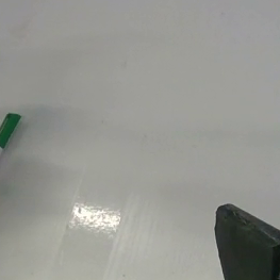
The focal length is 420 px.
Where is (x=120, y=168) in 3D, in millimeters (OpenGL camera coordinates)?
(-18, -27, -386)

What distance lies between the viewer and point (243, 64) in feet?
1.352

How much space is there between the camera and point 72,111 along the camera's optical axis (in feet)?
1.437

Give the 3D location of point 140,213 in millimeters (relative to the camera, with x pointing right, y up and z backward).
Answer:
(-1, -63, -358)

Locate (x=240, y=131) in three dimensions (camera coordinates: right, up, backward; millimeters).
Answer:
(86, 7, -375)

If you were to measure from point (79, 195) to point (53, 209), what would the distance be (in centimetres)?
2.7

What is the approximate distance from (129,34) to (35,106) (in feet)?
0.431

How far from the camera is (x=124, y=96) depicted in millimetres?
430

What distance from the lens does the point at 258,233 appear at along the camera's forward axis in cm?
11.6

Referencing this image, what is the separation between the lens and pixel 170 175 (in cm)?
37.0

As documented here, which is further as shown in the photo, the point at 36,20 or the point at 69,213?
the point at 36,20

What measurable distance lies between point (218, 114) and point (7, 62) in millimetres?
271

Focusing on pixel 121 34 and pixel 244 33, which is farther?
pixel 121 34

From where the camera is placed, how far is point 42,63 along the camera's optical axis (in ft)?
1.603

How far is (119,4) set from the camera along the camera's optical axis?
50.5 cm

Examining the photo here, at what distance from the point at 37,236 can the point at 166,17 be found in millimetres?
273

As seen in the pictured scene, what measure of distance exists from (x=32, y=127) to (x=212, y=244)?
226mm

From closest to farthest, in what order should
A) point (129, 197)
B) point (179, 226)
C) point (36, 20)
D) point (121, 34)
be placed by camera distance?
point (179, 226) → point (129, 197) → point (121, 34) → point (36, 20)

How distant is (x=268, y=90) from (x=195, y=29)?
111 millimetres

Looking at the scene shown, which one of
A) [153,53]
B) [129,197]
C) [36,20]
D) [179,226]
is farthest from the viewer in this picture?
[36,20]

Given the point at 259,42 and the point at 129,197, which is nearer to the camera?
the point at 129,197

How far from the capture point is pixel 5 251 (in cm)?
36.9

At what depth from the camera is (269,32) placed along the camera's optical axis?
42.4 centimetres
